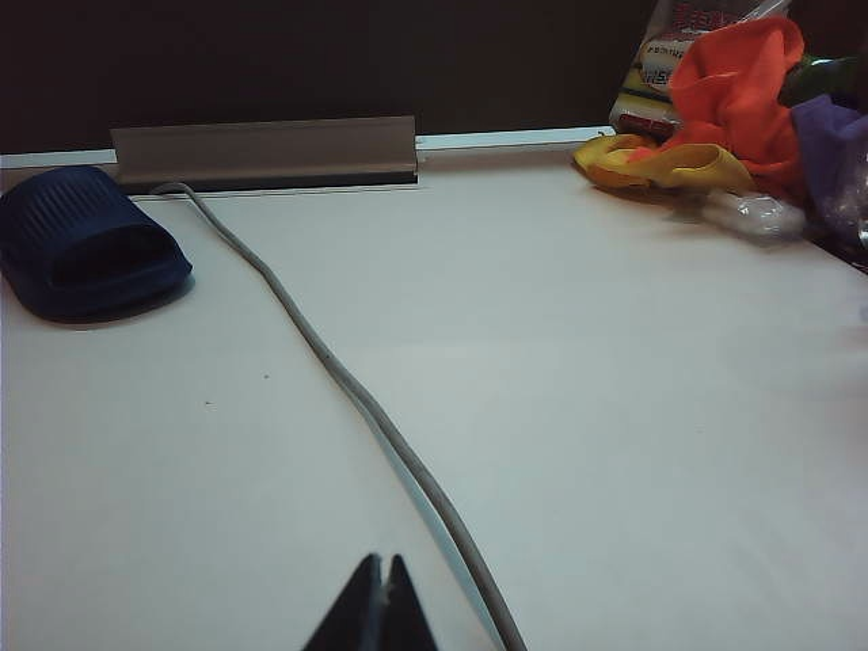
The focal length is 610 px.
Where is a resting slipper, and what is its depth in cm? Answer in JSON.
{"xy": [83, 254], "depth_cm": 46.6}
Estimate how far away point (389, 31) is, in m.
0.735
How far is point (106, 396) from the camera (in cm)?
37.5
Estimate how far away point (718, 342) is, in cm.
40.4
